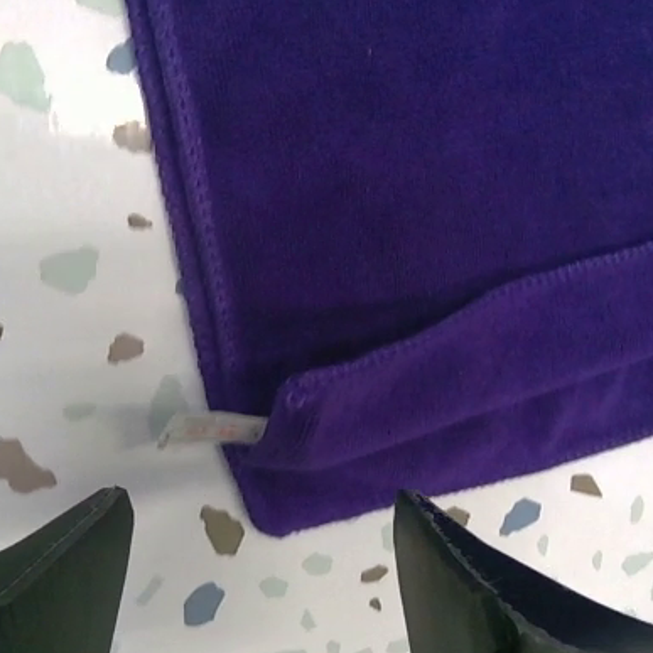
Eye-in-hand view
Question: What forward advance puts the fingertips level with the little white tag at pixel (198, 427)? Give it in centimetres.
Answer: 3.8 cm

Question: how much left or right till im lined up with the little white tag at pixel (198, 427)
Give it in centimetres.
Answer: 2.0 cm to the left

